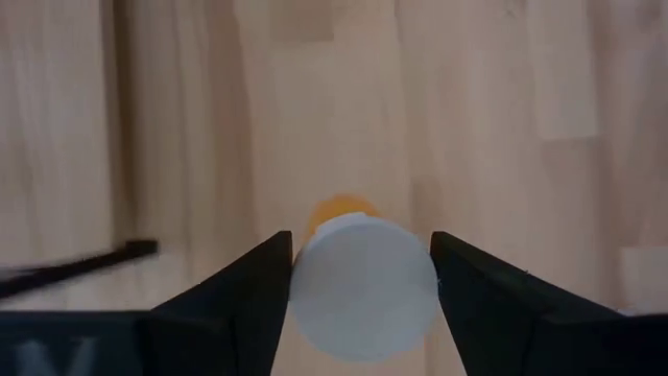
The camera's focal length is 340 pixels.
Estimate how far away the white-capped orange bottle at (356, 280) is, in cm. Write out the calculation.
Real size ≈ 4.3 cm
Opposite edges: (295, 258), (436, 310)
Size in the image = √((436 - 295)² + (310 - 258)²) = 150 px
Depth = focal length × real size / size in the image = 340 × 4.3 / 150 = 9.7 cm
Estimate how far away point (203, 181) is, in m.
0.240
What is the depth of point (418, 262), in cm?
9.3
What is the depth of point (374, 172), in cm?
23.7
